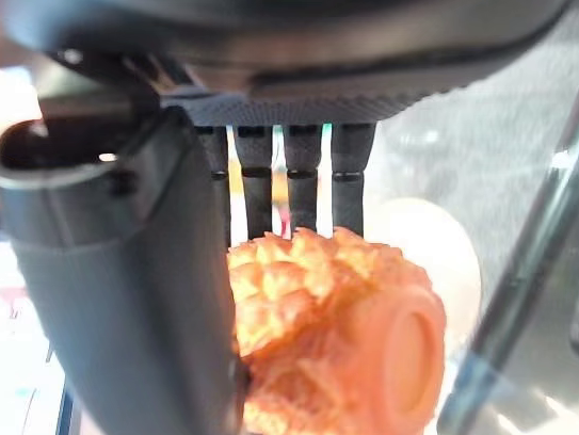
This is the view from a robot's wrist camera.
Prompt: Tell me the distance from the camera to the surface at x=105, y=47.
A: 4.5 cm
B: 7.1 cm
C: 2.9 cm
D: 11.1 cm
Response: A

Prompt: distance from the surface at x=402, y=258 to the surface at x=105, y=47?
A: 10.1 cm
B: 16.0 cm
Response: A

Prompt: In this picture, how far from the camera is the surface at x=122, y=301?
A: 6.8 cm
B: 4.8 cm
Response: B

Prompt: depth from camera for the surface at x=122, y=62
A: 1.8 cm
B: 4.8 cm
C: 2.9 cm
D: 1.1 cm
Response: B

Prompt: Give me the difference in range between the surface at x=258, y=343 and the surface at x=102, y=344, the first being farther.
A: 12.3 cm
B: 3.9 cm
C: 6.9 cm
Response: B

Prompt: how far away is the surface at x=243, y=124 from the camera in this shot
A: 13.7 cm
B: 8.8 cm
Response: B

